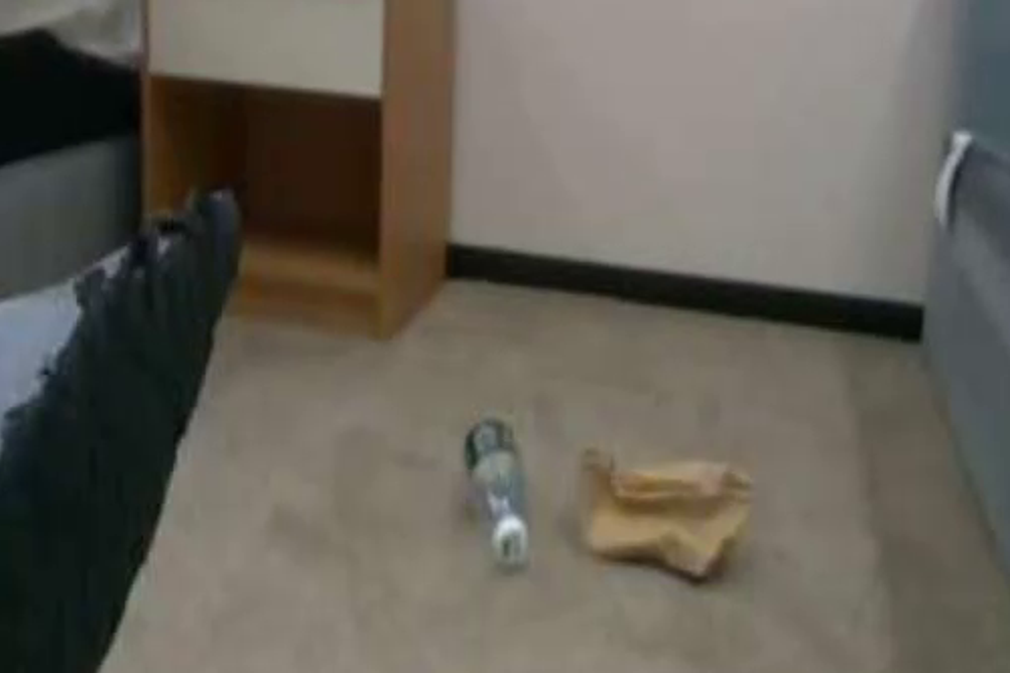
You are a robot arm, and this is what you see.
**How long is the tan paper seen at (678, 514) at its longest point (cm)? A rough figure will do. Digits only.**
17

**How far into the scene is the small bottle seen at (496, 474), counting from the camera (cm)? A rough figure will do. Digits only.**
101

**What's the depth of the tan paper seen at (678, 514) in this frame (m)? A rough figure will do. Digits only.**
0.99

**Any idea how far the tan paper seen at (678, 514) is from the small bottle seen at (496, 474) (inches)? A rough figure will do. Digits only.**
7

